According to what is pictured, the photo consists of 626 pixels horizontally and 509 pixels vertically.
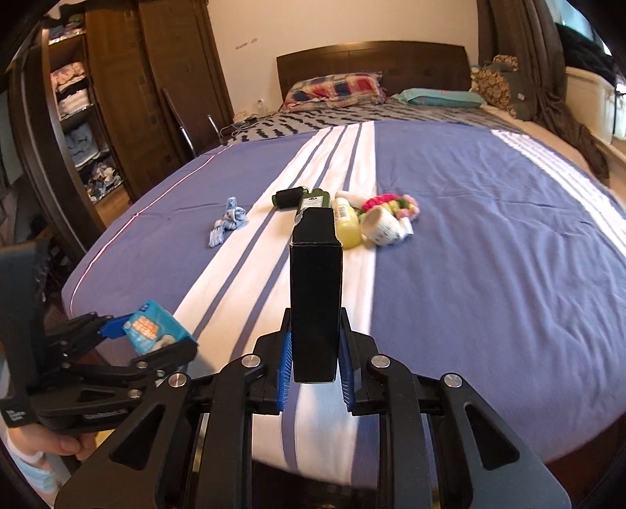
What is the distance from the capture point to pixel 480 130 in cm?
60.3

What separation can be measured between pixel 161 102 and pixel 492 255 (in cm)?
184.2

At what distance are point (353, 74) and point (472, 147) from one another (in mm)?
1157

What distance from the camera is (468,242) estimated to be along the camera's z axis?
0.703 feet

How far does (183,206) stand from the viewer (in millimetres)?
471

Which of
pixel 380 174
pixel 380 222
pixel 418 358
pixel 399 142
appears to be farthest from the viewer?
pixel 399 142

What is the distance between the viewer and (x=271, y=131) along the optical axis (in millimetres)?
1007

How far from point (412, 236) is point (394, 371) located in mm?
204

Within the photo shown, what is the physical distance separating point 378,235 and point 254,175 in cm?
38.6

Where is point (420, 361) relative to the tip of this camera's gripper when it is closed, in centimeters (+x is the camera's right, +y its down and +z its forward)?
(7.2, 3.5, 1.3)

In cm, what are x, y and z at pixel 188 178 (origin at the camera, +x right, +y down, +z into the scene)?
(-38.6, -24.8, 65.2)

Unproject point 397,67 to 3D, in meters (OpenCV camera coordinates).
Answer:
(0.607, -1.363, 1.244)

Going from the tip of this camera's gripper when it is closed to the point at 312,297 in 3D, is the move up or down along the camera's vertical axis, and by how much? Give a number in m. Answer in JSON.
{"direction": "up", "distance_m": 0.021}

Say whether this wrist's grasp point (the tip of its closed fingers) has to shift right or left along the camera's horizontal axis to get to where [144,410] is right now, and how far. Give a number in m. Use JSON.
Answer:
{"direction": "left", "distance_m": 0.049}

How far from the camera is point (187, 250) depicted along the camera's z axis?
32.4cm

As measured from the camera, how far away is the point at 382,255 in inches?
9.05

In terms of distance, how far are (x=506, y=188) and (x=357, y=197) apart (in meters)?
0.28

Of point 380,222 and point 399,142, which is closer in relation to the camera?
point 380,222

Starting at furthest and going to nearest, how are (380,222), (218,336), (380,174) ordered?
(380,174), (380,222), (218,336)

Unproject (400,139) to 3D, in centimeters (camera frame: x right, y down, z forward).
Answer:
(22.5, -30.2, 53.5)

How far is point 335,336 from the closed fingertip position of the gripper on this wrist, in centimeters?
3.3

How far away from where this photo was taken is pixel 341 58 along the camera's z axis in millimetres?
1316

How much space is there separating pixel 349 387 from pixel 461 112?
4.587ft

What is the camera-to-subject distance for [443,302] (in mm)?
172

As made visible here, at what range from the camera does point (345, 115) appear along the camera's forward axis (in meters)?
1.04

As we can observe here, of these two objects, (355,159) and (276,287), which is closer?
(276,287)
